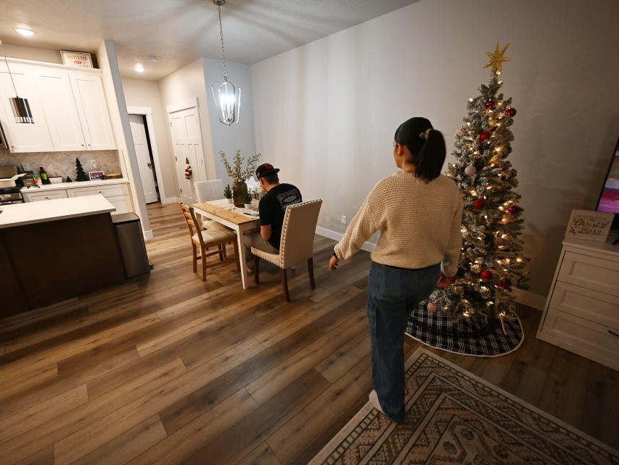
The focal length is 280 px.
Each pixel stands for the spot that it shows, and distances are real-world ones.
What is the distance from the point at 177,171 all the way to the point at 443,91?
577 cm

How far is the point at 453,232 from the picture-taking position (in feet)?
4.33

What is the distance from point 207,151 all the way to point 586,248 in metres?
5.08

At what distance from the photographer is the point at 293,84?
4.23 m

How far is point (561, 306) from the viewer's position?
1965 millimetres

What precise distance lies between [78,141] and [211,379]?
14.1 ft

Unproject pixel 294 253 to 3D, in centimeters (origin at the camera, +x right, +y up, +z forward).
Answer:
(-14, -20, 264)

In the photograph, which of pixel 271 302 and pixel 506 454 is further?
pixel 271 302

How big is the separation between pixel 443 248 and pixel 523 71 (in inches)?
78.3

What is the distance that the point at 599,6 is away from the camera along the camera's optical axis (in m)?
1.89

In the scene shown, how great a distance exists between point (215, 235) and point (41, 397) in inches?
72.2

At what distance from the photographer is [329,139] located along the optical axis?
3972 millimetres

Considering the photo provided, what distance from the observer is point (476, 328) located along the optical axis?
7.31 ft

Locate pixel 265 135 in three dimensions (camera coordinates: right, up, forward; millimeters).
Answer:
(-793, 1755, 5017)

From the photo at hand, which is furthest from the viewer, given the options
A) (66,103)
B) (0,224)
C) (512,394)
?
(66,103)

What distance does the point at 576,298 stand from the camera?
1892 millimetres

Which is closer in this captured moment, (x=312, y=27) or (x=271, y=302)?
(x=271, y=302)

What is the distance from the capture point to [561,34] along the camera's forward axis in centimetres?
204

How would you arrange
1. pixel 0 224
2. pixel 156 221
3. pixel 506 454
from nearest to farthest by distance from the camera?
1. pixel 506 454
2. pixel 0 224
3. pixel 156 221

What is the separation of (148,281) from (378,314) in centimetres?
278

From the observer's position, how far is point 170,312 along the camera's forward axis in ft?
8.32

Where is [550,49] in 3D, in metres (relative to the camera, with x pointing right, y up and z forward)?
(1.80, 1.37, 2.10)

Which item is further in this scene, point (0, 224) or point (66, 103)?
point (66, 103)
